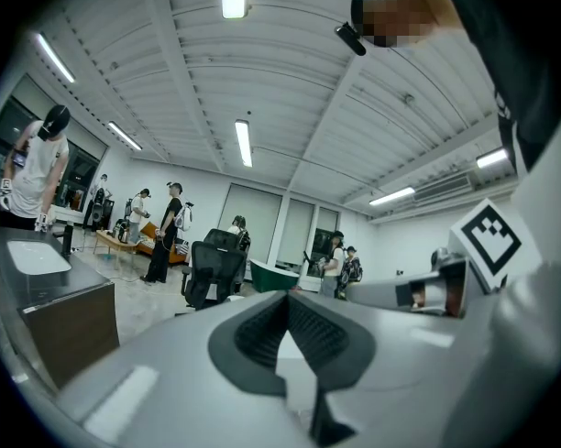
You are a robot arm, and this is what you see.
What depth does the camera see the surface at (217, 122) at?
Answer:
1915 millimeters
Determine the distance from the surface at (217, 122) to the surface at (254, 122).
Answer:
678 millimeters
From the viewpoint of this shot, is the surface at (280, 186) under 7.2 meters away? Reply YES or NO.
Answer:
YES
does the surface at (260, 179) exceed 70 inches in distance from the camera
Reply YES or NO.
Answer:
YES
